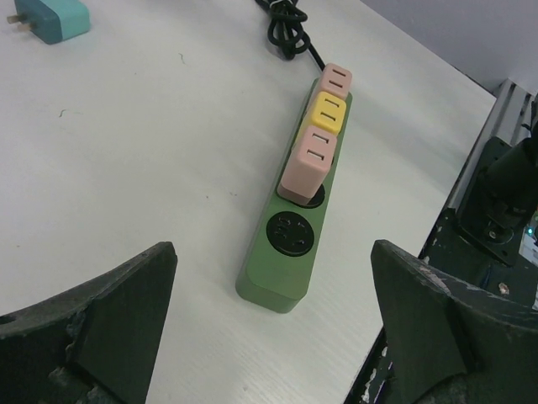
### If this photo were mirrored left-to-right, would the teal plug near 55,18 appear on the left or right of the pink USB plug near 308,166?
Right

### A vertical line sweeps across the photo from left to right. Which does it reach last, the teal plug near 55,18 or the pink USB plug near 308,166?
The pink USB plug

